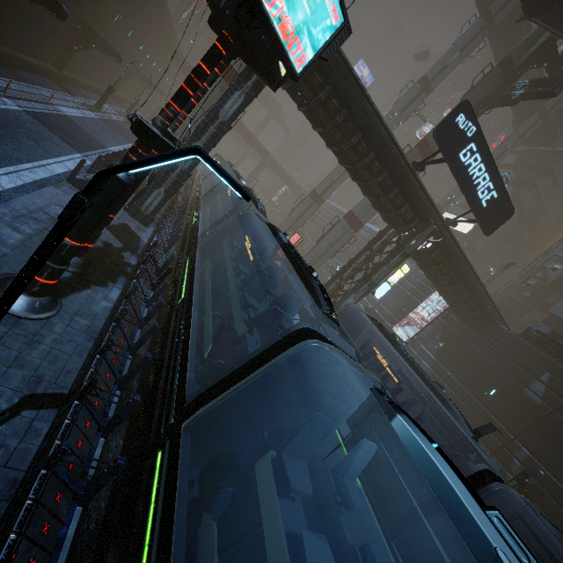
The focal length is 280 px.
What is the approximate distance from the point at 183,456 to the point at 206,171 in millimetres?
31997

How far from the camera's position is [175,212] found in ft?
62.0

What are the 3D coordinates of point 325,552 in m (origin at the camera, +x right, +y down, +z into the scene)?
(0.48, 2.91, 3.03)

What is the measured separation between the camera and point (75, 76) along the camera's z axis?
2903 centimetres

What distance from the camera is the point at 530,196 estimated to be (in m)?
44.4

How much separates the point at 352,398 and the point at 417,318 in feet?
94.3

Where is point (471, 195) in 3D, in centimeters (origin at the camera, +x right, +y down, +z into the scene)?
(1016, -460, 1509)

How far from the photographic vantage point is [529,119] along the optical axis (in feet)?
128

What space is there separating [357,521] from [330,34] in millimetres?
12265

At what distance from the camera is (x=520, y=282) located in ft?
118

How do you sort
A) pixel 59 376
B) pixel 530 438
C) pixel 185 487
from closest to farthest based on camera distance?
pixel 185 487, pixel 59 376, pixel 530 438

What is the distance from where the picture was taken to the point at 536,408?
1984cm

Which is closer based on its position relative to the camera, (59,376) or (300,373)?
(300,373)

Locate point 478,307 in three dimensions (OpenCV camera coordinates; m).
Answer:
(16.27, 2.15, 23.30)

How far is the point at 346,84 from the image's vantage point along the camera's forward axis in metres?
13.3

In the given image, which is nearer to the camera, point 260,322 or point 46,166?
point 260,322

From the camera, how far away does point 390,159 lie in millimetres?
15383

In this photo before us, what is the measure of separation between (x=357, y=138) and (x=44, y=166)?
14333 mm

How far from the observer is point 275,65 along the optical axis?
6996 mm

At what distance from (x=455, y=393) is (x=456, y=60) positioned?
37.2 meters

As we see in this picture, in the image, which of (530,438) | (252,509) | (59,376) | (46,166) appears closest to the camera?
(252,509)

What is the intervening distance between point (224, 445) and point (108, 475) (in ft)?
5.96

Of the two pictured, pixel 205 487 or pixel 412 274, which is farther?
pixel 412 274
